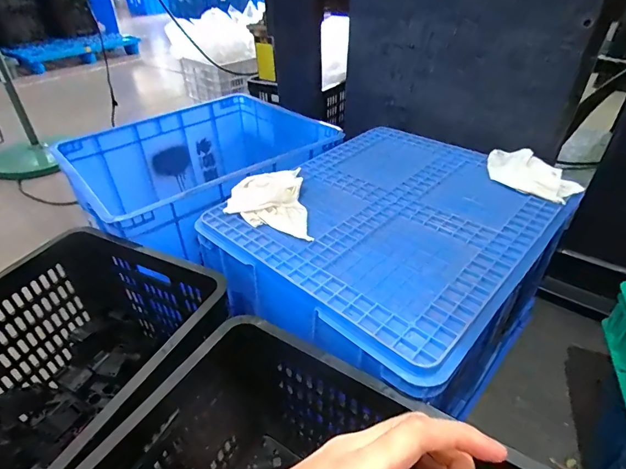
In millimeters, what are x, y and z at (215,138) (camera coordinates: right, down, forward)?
(-297, -294, 1140)

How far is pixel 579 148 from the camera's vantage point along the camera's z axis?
3.872 feet

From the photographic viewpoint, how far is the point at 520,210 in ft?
2.085

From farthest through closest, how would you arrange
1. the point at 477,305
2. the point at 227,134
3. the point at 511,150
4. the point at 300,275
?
the point at 227,134 → the point at 511,150 → the point at 300,275 → the point at 477,305

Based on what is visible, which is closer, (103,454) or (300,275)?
(103,454)

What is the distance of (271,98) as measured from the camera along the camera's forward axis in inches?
51.92

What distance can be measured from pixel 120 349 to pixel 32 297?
19.6 cm

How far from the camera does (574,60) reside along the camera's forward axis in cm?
67.4

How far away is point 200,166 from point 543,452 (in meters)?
1.051

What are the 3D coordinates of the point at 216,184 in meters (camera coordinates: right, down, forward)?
(-0.189, -0.099, 0.734)

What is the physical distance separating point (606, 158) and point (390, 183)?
1.281 feet

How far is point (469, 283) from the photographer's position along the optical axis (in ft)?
1.674

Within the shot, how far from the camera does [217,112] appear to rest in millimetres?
1101

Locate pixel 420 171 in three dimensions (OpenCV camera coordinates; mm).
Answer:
(209, -124, 753)

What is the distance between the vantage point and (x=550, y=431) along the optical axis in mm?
689

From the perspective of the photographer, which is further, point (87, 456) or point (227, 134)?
point (227, 134)

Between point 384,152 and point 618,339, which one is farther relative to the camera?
point 384,152

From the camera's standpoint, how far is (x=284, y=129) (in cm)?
102.5

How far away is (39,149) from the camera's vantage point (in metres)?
1.349

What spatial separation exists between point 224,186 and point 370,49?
1.526ft

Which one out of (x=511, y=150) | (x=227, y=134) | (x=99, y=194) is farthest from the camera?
(x=227, y=134)

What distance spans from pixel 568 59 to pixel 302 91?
1.912 feet

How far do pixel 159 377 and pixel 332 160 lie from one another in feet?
1.735
